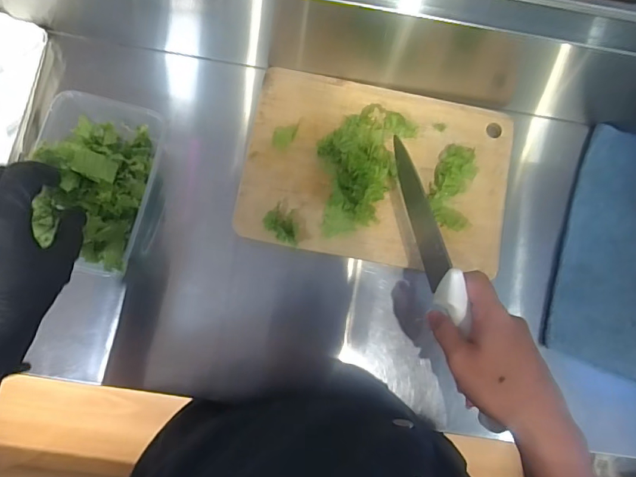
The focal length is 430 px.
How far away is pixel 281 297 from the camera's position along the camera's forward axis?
1002mm

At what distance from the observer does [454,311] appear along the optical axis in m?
0.380

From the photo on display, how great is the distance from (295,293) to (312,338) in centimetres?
11.1

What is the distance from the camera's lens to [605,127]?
0.520 metres

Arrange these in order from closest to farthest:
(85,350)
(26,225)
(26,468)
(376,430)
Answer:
(26,225) < (376,430) < (85,350) < (26,468)

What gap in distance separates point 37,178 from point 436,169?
391mm

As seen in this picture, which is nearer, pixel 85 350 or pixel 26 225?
pixel 26 225

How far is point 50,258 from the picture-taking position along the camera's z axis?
1.059 feet

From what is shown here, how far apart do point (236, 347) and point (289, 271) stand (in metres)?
0.215

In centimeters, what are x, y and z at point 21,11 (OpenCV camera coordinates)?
(-33.5, -25.6, 48.4)

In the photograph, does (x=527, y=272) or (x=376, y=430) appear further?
(x=527, y=272)

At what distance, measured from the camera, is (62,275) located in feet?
1.084

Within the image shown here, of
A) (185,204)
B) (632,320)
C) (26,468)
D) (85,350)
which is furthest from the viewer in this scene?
(26,468)

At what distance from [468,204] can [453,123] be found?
0.096 metres

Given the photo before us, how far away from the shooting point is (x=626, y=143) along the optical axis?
529 mm

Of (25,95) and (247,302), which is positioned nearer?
(25,95)

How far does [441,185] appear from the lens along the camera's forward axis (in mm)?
482

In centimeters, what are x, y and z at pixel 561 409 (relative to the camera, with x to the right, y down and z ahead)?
(17.6, 12.4, 31.7)

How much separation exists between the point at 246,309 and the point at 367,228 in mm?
586

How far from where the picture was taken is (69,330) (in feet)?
1.521

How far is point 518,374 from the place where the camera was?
0.323 meters

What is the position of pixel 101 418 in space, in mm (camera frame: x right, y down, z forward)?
(-605, 501, 1206)

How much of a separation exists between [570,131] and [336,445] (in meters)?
0.484
